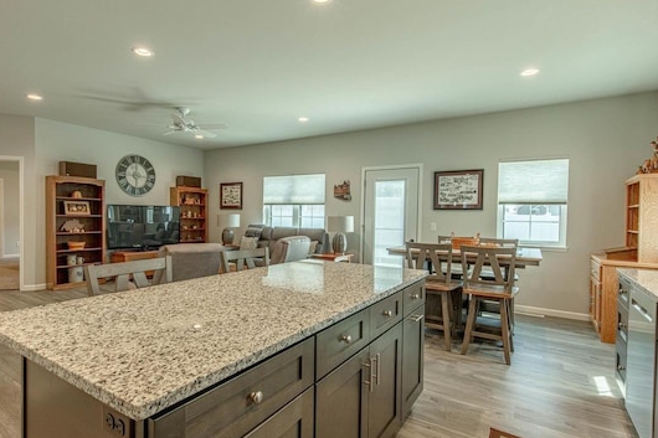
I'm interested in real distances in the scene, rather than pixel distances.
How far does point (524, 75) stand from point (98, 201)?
6.57 metres

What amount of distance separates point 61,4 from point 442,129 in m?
4.76

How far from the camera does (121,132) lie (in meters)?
6.46

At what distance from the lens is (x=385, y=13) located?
268cm

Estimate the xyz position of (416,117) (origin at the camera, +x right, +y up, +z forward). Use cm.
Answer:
(126, 149, 550)

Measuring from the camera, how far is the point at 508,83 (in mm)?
4120

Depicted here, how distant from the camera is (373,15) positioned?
2.71 meters

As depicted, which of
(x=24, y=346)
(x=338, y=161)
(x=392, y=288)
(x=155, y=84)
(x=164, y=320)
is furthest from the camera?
(x=338, y=161)

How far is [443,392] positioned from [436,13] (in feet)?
8.92

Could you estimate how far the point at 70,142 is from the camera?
19.4 ft

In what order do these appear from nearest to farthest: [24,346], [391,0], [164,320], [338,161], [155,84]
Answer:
[24,346] → [164,320] → [391,0] → [155,84] → [338,161]

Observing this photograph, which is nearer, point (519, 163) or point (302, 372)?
point (302, 372)

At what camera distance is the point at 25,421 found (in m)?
1.05

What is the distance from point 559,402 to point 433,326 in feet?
4.02

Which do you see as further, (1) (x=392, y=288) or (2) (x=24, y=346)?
(1) (x=392, y=288)

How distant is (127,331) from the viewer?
42.8 inches

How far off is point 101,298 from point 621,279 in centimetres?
308

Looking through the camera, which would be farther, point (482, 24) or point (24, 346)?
point (482, 24)

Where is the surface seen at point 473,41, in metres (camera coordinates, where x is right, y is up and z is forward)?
(1.18, 1.46, 3.14)

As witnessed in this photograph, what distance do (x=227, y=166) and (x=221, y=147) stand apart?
0.45 meters

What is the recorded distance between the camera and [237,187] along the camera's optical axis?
7.82 metres

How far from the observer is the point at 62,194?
5.82 metres

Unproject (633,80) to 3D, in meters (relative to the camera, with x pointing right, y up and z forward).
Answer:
(3.14, 1.44, 4.06)
